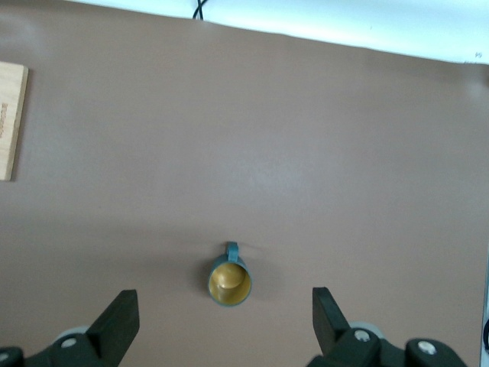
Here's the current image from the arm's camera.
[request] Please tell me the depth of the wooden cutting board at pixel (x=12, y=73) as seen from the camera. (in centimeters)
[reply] Looks like 58.9 centimeters.
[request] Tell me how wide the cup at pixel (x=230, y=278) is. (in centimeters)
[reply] 8.5 centimeters, roughly.
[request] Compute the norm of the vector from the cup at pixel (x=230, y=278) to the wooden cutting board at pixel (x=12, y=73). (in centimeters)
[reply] Best guess: 60.7 centimeters.
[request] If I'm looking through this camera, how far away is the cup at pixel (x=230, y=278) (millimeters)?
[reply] I'd estimate 621 millimeters.
